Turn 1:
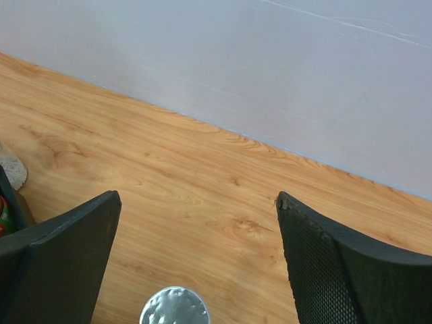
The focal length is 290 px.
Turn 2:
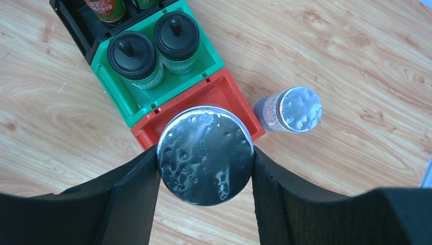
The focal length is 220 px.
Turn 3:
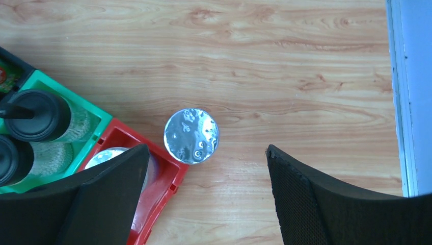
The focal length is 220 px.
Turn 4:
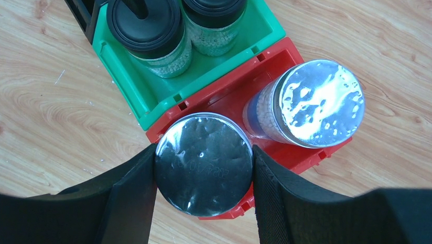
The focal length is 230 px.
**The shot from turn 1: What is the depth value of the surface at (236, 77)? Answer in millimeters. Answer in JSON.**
{"result_mm": 407}

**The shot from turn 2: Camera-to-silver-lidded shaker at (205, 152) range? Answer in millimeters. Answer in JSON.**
{"result_mm": 123}

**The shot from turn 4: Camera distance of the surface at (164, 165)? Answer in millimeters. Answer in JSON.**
{"result_mm": 122}

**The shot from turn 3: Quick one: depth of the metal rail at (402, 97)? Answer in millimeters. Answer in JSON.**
{"result_mm": 448}

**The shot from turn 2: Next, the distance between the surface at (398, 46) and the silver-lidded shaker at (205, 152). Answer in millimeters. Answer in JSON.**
{"result_mm": 546}

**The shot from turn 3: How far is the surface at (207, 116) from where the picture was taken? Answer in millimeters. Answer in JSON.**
{"result_mm": 226}

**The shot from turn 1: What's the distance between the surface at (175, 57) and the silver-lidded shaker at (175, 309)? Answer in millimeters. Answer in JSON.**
{"result_mm": 326}

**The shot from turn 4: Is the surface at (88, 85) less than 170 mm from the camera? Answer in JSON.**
{"result": false}

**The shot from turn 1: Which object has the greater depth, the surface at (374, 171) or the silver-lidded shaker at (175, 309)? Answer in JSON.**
{"result": "surface at (374, 171)"}

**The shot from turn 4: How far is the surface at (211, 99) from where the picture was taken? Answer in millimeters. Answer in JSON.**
{"result_mm": 242}

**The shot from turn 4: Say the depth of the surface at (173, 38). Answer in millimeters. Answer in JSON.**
{"result_mm": 191}

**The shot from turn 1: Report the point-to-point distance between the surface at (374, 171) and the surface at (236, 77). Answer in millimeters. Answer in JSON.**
{"result_mm": 266}

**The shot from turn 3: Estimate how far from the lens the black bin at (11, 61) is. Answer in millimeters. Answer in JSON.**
{"result_mm": 291}

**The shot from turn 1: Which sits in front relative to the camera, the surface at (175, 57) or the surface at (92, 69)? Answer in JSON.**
{"result": "surface at (175, 57)"}

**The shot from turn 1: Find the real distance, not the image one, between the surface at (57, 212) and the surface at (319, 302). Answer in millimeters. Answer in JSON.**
{"result_mm": 412}

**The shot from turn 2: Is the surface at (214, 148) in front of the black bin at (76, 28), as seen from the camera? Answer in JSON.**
{"result": true}

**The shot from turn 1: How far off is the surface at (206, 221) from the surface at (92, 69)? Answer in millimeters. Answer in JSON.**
{"result_mm": 330}

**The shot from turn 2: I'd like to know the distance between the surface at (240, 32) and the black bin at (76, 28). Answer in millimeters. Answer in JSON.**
{"result_mm": 279}

